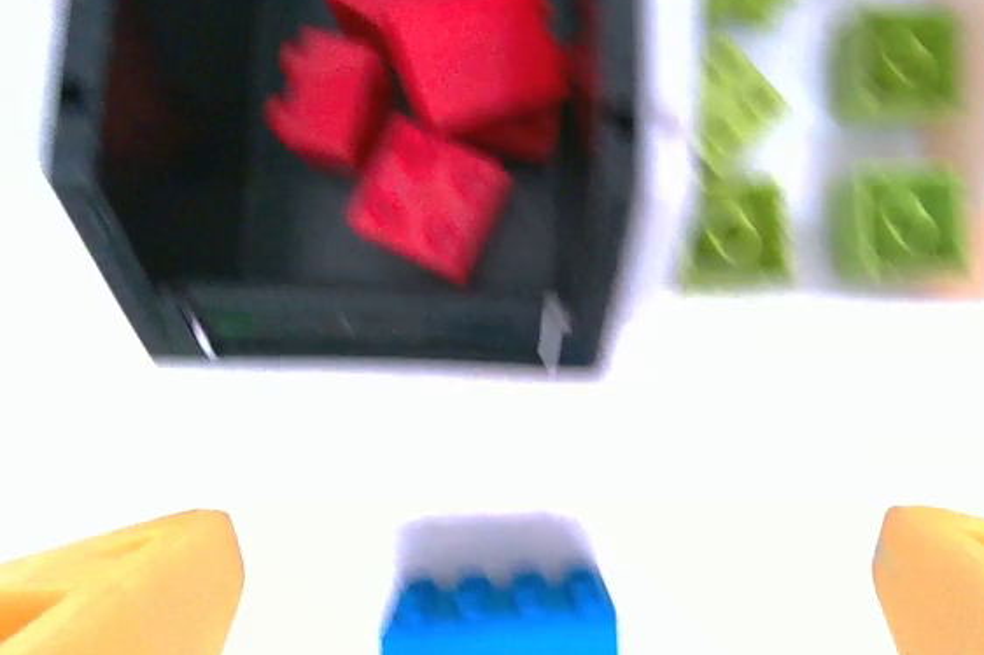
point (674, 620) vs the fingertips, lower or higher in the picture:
Lower
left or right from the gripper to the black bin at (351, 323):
Left
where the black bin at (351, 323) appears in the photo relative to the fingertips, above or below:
Above
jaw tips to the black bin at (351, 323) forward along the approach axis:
8.4 cm
